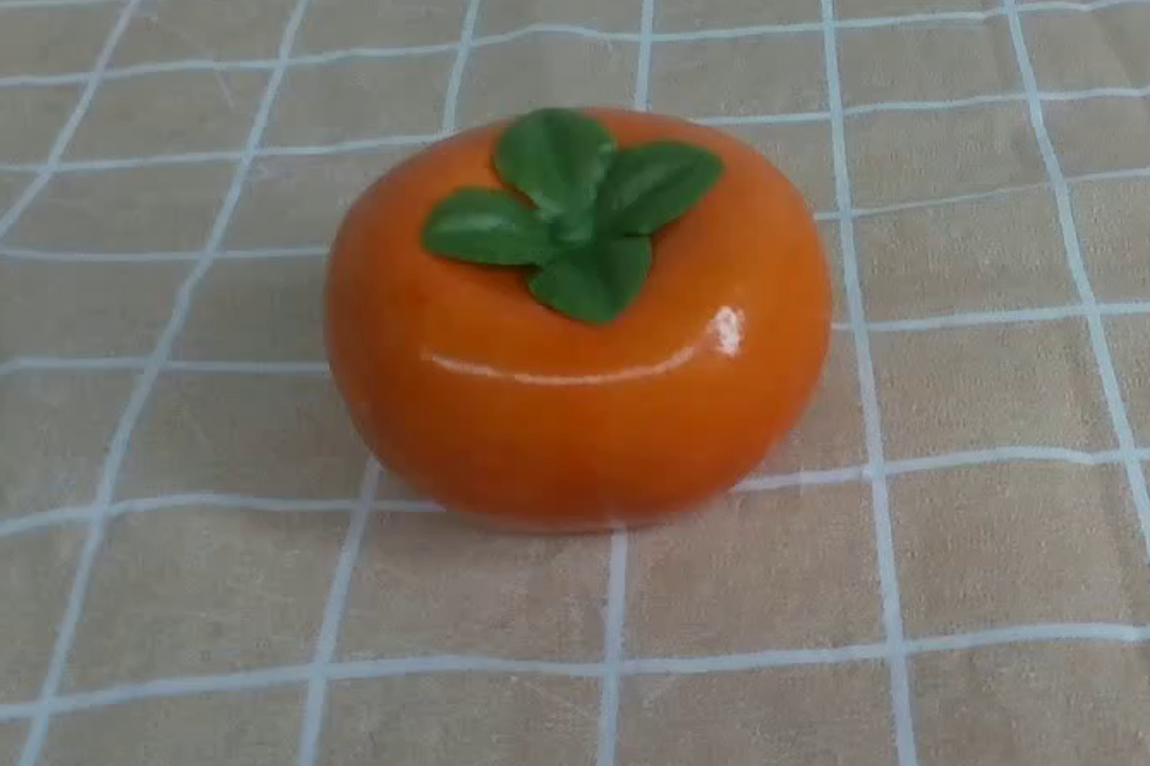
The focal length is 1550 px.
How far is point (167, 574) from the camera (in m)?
0.287
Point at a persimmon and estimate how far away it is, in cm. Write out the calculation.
Position in the image: (579, 349)
Edges: (325, 317), (831, 317)
Apparent span = 831 − 325 = 506 px
True span ≈ 8.8 cm
Distance from the camera = focal length × true span / apparent span = 1550 × 8.8 / 506 = 27.0 cm
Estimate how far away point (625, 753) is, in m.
0.254
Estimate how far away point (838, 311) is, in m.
0.329
